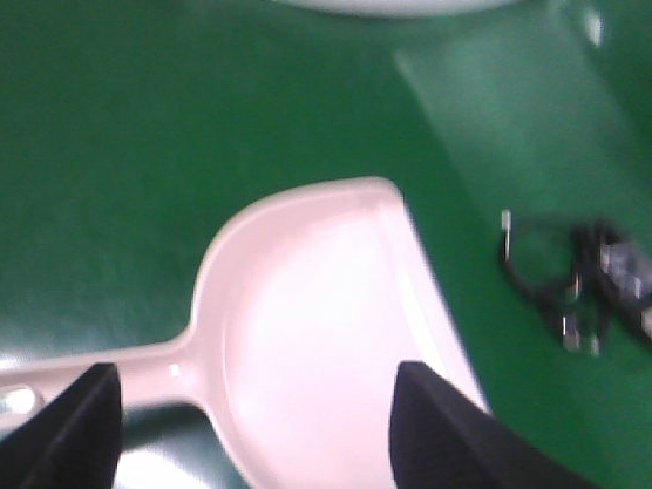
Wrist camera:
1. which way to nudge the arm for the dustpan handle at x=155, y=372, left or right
left
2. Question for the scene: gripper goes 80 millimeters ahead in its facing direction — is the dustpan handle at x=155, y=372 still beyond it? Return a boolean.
True
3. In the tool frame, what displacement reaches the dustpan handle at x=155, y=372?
Left 50 millimeters, down 89 millimeters, forward 149 millimeters
